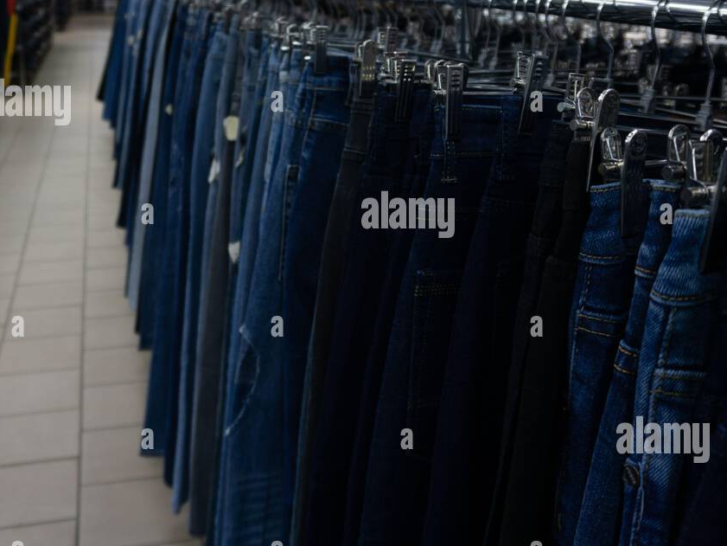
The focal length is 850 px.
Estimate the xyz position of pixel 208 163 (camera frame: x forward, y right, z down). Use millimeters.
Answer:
(2261, -408, -289)

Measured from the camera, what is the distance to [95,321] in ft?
14.1

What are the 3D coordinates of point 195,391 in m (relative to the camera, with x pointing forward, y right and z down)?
(2.13, -0.41, 0.29)

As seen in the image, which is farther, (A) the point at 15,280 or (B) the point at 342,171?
(A) the point at 15,280

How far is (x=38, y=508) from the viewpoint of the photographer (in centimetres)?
283

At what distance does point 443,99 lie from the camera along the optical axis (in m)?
1.12

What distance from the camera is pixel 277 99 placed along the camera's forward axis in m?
1.60

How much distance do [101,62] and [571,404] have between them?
14400mm

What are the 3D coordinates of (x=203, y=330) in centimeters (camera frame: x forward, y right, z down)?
(206, -38, 14)

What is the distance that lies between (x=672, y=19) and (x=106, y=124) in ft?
28.8

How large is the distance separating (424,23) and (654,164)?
5.24 feet

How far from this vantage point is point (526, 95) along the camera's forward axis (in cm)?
101

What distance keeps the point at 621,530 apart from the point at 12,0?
10464 mm

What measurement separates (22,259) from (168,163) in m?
2.55

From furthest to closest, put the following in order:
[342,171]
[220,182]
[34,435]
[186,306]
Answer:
1. [34,435]
2. [186,306]
3. [220,182]
4. [342,171]

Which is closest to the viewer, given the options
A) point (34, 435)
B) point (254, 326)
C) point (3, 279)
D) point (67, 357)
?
point (254, 326)

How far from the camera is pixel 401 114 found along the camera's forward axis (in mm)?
1190

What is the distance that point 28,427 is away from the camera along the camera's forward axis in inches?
131

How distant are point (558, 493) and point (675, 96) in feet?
2.40

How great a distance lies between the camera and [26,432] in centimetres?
328

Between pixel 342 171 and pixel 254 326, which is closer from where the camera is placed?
pixel 342 171

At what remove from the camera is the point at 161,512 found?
9.24ft
